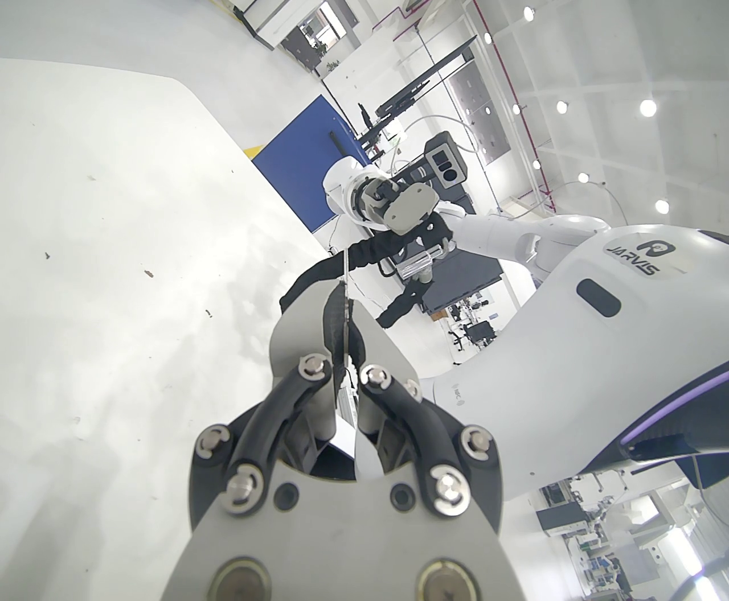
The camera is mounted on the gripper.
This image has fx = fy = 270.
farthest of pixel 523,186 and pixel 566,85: Pixel 523,186.
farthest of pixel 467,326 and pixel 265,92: Pixel 467,326.
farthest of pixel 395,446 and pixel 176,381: Pixel 176,381.
